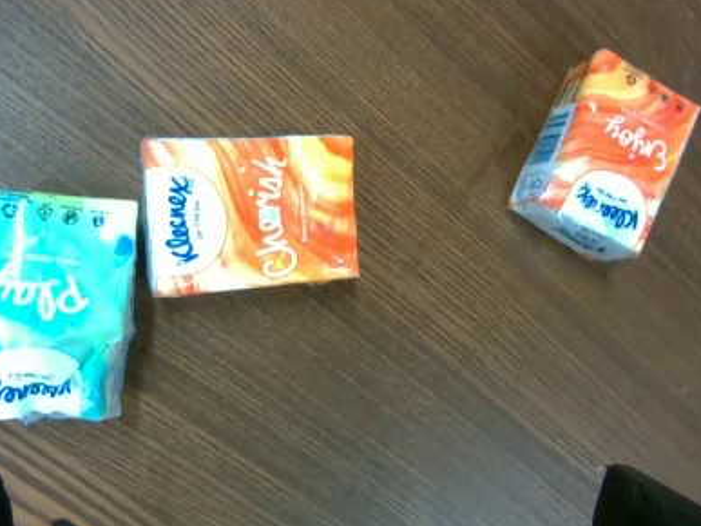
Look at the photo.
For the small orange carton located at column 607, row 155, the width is 6 cm.
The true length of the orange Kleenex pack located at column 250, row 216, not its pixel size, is 7 cm.
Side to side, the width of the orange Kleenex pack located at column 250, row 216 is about 5 cm.
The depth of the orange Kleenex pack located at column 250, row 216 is 20 cm.
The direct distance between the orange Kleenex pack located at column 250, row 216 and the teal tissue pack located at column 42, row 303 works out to 7 cm.
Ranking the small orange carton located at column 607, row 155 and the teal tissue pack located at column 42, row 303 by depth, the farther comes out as the small orange carton.
